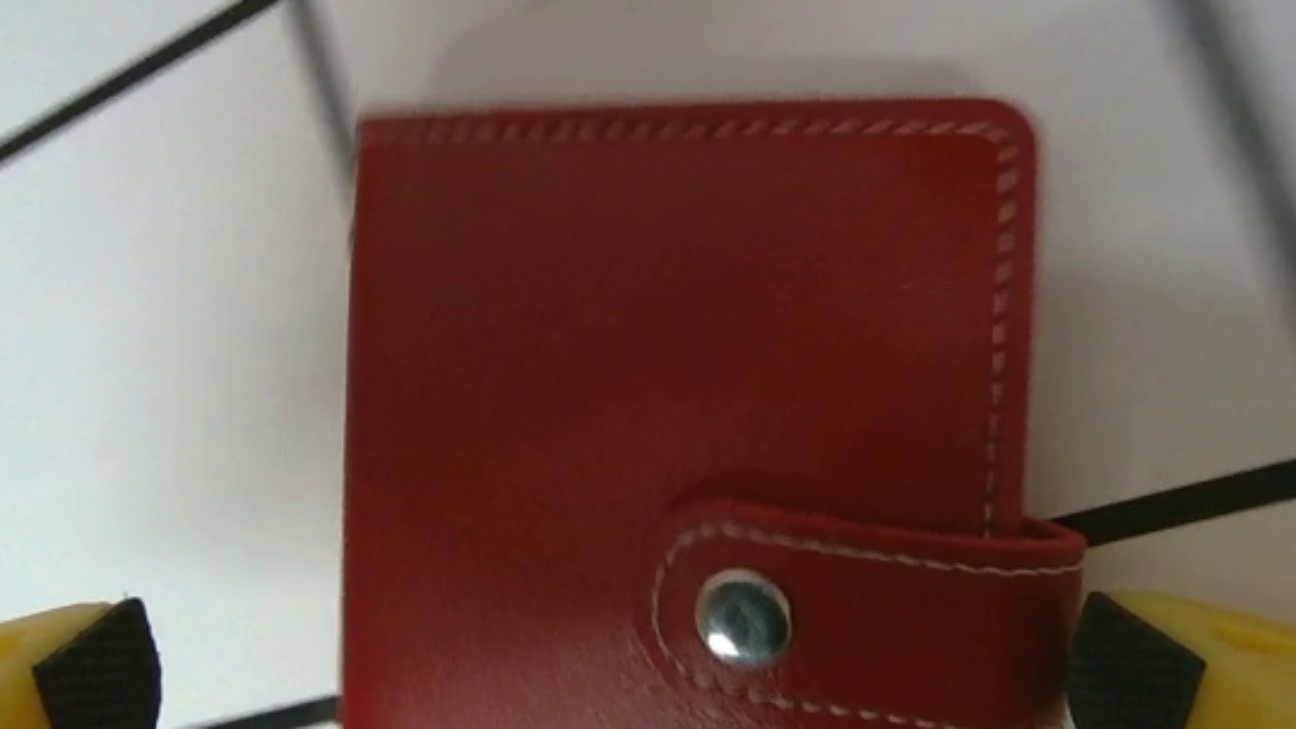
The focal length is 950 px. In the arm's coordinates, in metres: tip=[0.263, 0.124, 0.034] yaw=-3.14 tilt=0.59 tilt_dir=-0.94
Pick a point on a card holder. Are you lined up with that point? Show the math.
Card holder: at (662, 482)
Going straight down, the gripper lands at: (640, 619)
Gap right in the image ≈ 0.003 m
Gap up in the image ≈ 0.014 m
Image right, in the arm's axes = (cos(yaw), sin(yaw)) = (cos(-3.14), sin(-3.14)) = (-1.000, -0.002)
Image up, in the arm's axes = (-sin(yaw), cos(yaw)) = (0.002, -1.000)
Move = gap right × image right + gap up × image up = 0.003 × (-1.000, -0.002) + 0.014 × (0.002, -1.000) = (-0.003, -0.014) m
Goal = tip + move = (0.263, 0.124) + (-0.003, -0.014) = (0.260, 0.110) m
Distance to move = √((-0.003)² + (-0.014)²) = 0.014 m
Lined up (within 0.02 m)? 0.014 < 0.02, so yes
